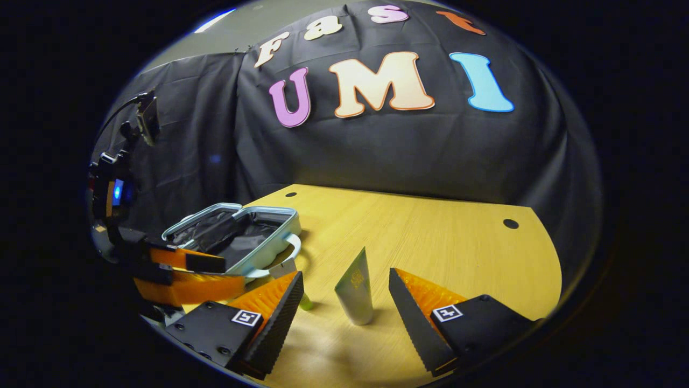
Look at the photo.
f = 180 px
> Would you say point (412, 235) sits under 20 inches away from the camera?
yep
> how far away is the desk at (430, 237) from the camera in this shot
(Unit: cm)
about 36 centimeters
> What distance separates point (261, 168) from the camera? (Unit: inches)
about 38 inches
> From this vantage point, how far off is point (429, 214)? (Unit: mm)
about 462 millimeters
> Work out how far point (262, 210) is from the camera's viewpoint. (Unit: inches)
about 20 inches
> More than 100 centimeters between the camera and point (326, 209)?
nope
